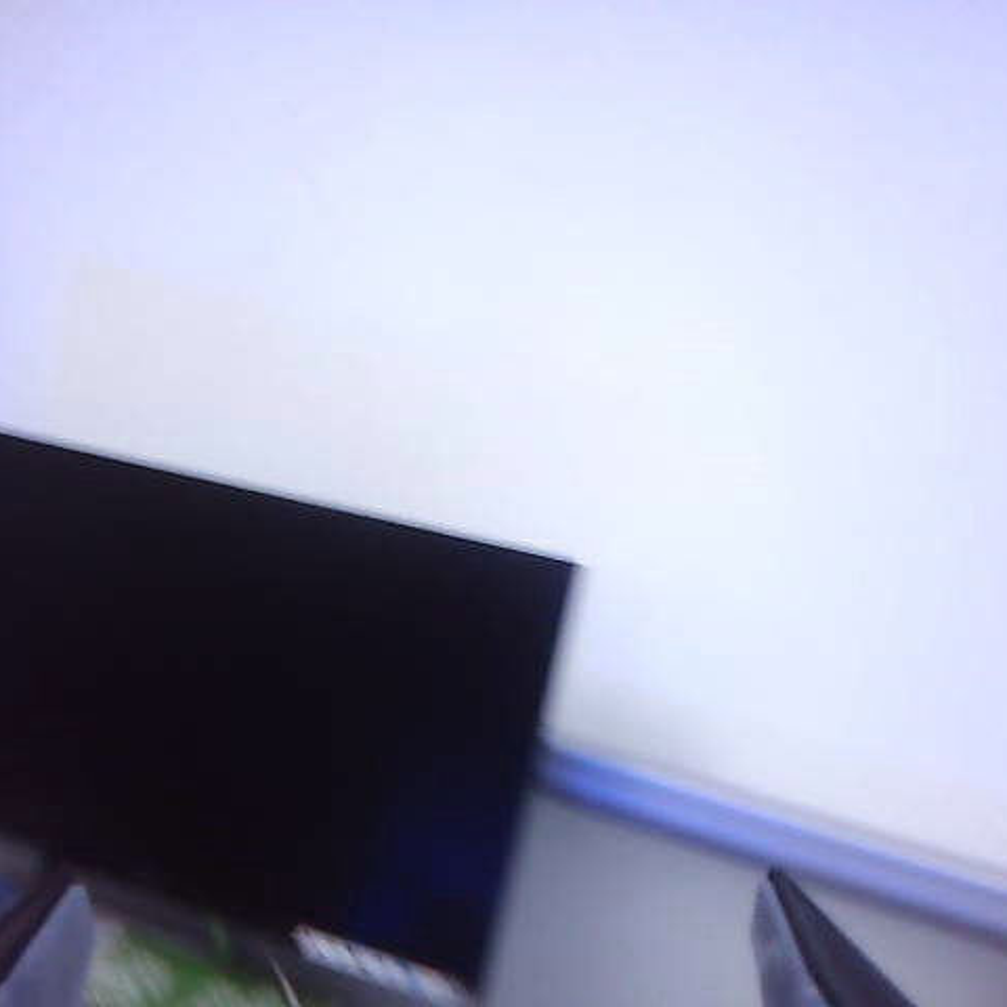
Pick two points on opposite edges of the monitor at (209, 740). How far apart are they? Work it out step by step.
Real size ≈ 31.4 cm
Edges: (173, 899), (266, 495)
Size in pixels = √((266 − 173)² + (899 − 495)²) = 415 px
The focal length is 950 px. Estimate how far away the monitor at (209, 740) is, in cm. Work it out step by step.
Distance from the camera = focal length × real size / size in pixels = 950 × 31.4 / 415 = 71.9 cm
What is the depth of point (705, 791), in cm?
69.6
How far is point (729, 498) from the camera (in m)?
0.712
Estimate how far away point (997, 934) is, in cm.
63.3
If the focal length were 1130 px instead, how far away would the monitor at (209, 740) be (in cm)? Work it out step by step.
Distance from the camera = focal length × real size / size in pixels = 1130 × 31.4 / 415 = 85.5 cm
